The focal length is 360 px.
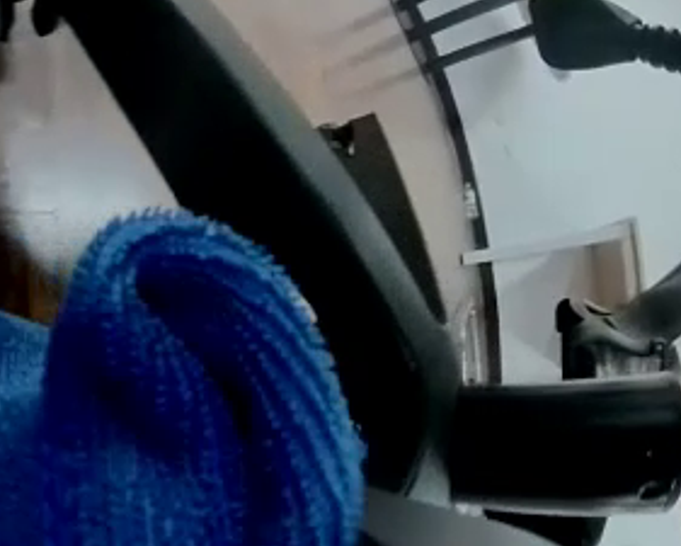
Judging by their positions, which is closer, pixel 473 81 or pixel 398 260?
pixel 398 260

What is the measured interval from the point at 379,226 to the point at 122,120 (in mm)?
191

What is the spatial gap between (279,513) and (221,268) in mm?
45

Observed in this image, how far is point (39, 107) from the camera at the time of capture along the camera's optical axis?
15.1cm

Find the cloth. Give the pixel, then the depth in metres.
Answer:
[129,467], 0.049 metres

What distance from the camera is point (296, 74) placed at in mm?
493

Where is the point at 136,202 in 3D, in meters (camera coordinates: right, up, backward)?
(-0.129, 0.048, -0.211)

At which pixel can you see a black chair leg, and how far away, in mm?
(250, 173), 110 mm

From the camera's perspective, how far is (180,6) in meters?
0.09

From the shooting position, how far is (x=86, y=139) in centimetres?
18.0

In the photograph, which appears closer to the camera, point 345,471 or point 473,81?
point 345,471

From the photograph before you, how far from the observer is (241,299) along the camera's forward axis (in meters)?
0.07

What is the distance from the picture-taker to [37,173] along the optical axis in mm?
148

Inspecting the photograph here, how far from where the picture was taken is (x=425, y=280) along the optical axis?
0.731ft

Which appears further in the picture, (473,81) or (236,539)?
(473,81)

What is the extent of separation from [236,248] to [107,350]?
1.19 inches

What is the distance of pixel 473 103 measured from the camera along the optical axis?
2.24 m

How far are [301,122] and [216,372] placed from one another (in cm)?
9.5

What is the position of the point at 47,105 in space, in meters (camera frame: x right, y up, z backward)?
(-0.163, 0.105, -0.156)
